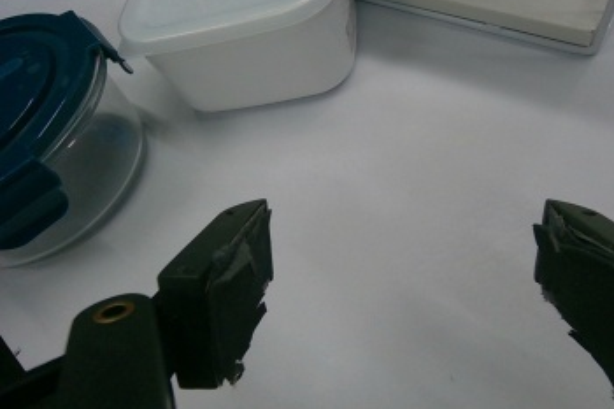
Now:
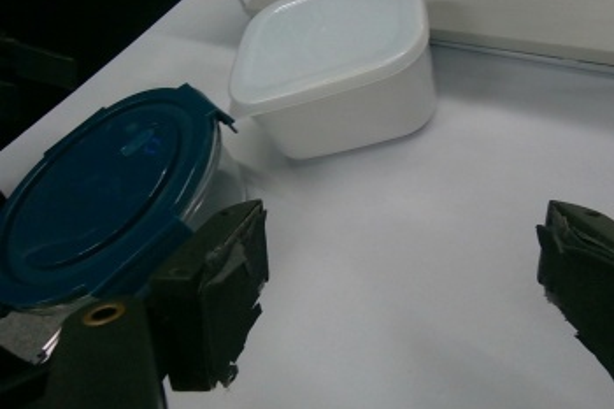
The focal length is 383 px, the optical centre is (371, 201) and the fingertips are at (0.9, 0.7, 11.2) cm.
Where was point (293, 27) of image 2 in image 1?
out of view
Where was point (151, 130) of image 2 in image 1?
[21, 59]
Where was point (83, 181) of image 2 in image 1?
out of view
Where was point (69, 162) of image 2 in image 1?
out of view
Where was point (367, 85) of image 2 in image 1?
[272, 31]
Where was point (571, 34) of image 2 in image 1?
out of view
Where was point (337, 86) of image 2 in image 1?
[239, 30]
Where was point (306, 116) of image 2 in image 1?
[207, 62]
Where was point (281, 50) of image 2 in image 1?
out of view
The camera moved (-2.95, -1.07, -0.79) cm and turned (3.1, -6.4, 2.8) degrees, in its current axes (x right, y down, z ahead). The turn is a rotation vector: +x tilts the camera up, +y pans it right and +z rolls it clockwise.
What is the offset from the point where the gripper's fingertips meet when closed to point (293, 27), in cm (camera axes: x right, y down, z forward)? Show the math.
Same point in image 1: out of view, so can't triangulate
Depth by eye ≈ 25.0 cm
Right of the camera = (x - centre x) * depth / focal length = (293 - 371) * 25.0 / 383 = -5.1 cm
Down from the camera = (y - centre y) * depth / focal length = (27 - 201) * 25.0 / 383 = -11.4 cm
From the fingertips = (right, down, depth) - fingertips = (-5.1, -11.4, 25.0) - (0.9, 0.7, 11.2) = (-6.0, -12.1, 13.8) cm
Between the fingers? no
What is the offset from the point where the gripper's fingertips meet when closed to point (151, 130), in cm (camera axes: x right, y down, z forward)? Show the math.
Same point in image 1: (21, 59)
Lens distortion: small
With the camera's turn undone = (21, 59) rotated by (-3.1, 6.4, -2.8) degrees = (92, 108)
Parallax in x = 92 - 151 = -59 px
Pixels from centre = 92 - 371 = -279 px
Depth = (focal length * move right - pixels from centre * move ahead) / parallax = (383 * (-2.95) - (-279) * (-0.79)) / (-59) = (-1129.85 - 220.41) / (-59) = -1350.26 / (-59) = 22.9 cm
Right of the camera ≈ -13.3 cm
Down from the camera ≈ -4.3 cm
From the fingertips = (right, down, depth) - fingertips = (-13.3, -4.3, 22.9) - (0.9, 0.7, 11.2) = (-14.2, -5.0, 11.7) cm
Between the fingers? no
